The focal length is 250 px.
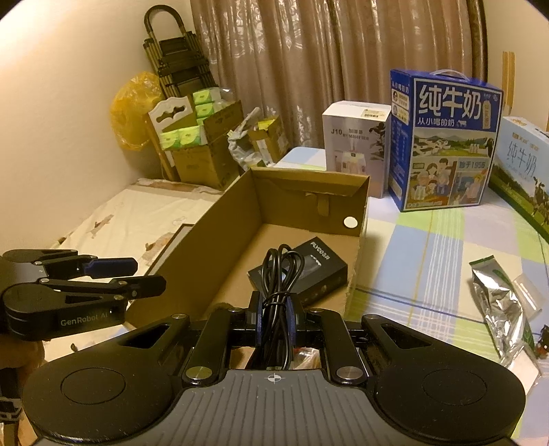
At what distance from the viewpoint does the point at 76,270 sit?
0.603 ft

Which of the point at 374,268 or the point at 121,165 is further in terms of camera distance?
the point at 121,165

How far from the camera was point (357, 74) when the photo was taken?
1206 mm

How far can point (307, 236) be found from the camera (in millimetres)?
477

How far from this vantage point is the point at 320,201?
1.410ft

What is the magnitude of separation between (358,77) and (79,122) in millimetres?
1661

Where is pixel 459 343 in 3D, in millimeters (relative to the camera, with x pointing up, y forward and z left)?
(-148, 267, -258)

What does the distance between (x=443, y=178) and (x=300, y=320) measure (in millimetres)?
486

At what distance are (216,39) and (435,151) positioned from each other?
182.9 cm

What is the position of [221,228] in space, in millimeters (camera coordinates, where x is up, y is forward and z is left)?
(14, 398, 82)

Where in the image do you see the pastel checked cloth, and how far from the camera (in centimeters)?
[429,246], 40.7 centimeters

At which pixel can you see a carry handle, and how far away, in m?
[451, 72], 0.312 m

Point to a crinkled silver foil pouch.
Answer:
(497,302)

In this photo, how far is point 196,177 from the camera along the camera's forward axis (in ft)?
4.214

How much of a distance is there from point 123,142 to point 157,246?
0.840 meters

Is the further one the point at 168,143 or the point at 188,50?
the point at 188,50

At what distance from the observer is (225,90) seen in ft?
4.340

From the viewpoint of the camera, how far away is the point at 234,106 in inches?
50.10

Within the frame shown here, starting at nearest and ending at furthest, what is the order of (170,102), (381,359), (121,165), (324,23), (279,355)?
(381,359) < (279,355) < (324,23) < (170,102) < (121,165)

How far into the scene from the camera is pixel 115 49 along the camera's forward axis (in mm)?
1066
